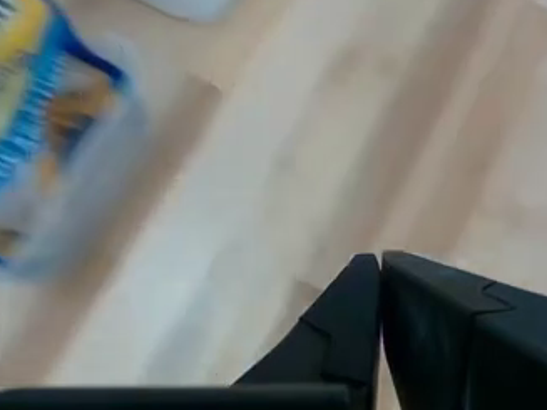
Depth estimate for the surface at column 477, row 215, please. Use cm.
Somewhere near 34.0 centimetres.

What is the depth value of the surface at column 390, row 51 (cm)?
The camera is 37.1 centimetres from the surface at column 390, row 51.

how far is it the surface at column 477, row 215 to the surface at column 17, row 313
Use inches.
Approximately 10.9 inches.

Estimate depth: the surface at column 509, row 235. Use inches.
Roughly 13.2 inches.

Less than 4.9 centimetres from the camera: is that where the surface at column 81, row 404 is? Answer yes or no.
Yes.

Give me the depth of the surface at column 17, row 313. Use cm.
I'd estimate 31.4 centimetres.

